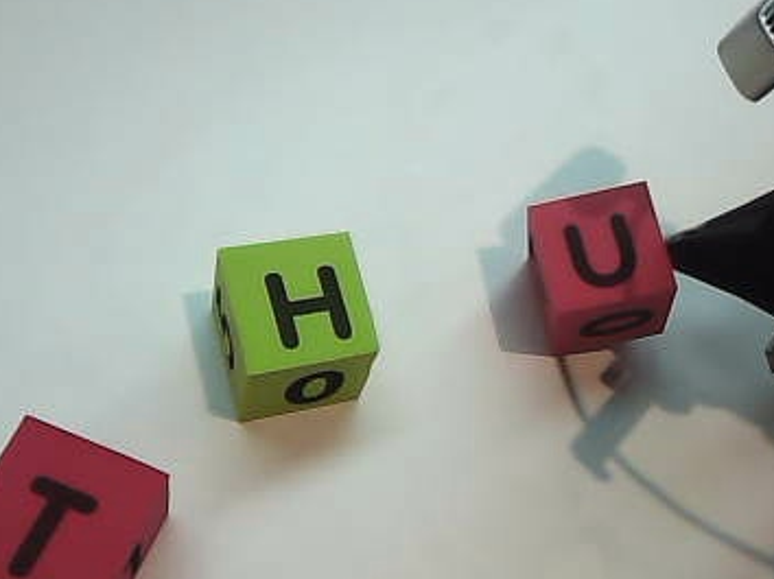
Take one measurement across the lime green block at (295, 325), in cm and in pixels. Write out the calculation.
Real size: about 6.5 cm
Endpoints: (278, 241), (311, 404)
Apparent size = sqrt((311 - 278)^2 + (404 - 241)^2) = 166 px
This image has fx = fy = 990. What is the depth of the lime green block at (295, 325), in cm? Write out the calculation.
Depth = focal length * real size / apparent size = 990 * 6.5 / 166 = 38.8 cm
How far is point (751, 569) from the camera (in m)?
0.422
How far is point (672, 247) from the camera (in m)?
0.416
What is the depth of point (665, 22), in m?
0.546
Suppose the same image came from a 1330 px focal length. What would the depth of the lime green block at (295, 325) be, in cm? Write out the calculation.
Depth = focal length * real size / apparent size = 1330 * 6.5 / 166 = 52.1 cm
